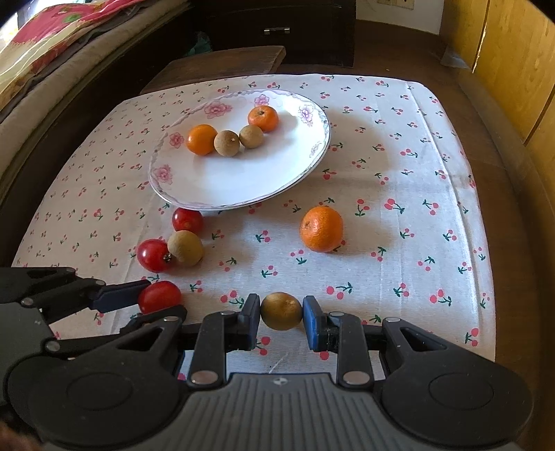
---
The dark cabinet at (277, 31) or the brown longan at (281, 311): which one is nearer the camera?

The brown longan, by the look of it.

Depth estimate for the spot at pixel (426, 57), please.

It's 33.8 in away.

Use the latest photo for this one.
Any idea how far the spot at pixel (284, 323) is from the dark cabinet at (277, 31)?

My estimate is 38.9 in.

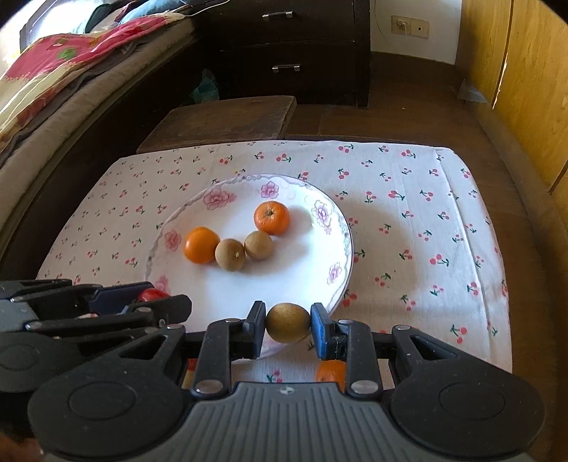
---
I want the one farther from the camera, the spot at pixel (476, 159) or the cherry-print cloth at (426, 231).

That's the spot at pixel (476, 159).

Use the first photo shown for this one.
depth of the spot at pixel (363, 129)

10.5 in.

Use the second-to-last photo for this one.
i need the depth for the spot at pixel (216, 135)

9.8 in from the camera.

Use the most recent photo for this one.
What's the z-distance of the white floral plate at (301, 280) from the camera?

Looks like 8.8 in.

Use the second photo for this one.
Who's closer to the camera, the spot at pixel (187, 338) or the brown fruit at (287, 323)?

That's the spot at pixel (187, 338).

